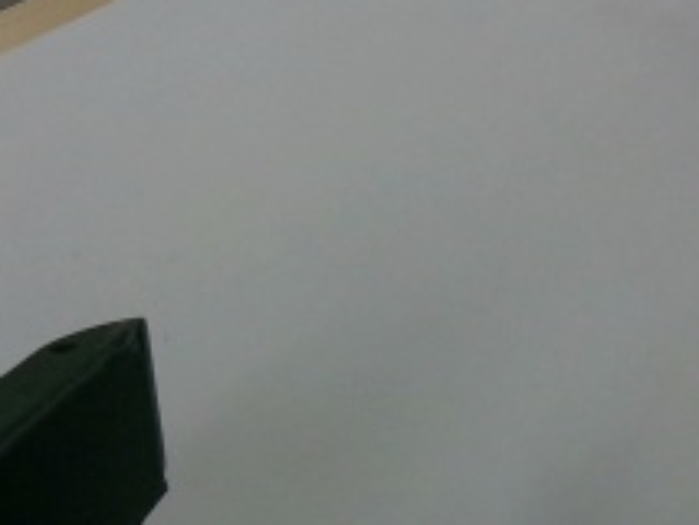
(1) How far does the surface at (63, 191) lie from the point of view of this shot?
Solution: 289 mm.
(2) How far is the surface at (467, 228) to the surface at (63, 191)?
Solution: 157 mm.
(3) Find the depth of the surface at (336, 264).
Solution: 241 mm.
(4) Which is at less depth: the surface at (402, 342) or the surface at (641, 50)?
Solution: The surface at (402, 342).
(5) The surface at (664, 201) vs the surface at (654, 418), which is nearer the lens?
Solution: The surface at (654, 418).
(6) Depth of the surface at (467, 228) from the viewer?
Solution: 242 mm.
